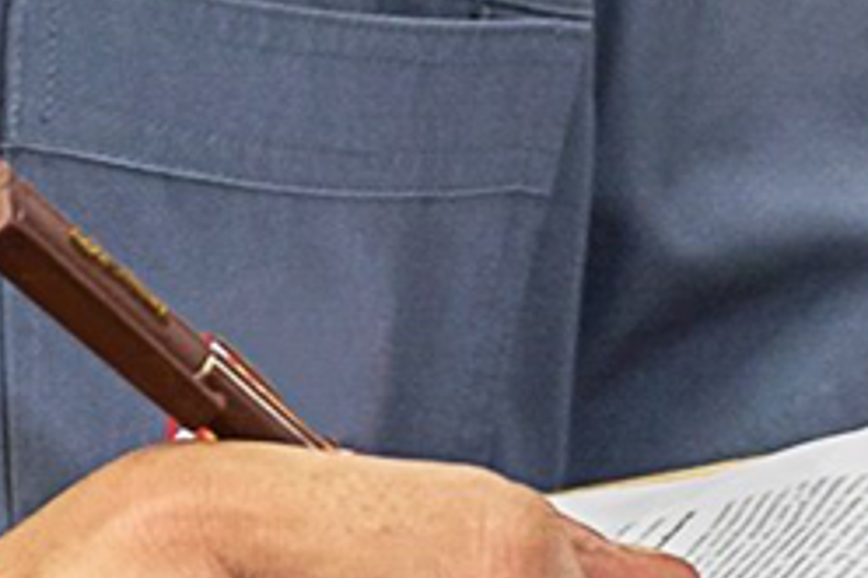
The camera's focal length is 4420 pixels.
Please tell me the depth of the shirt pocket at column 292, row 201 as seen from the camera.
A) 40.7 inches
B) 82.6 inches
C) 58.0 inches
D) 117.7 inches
A
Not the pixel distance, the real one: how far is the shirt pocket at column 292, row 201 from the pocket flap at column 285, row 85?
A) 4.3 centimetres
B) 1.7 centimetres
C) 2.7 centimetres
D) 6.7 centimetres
C
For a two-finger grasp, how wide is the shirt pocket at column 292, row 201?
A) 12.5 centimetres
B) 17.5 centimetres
A
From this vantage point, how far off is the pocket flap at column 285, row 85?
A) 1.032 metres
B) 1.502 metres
A
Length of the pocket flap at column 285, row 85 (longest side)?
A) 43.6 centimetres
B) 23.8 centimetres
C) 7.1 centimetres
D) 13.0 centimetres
D
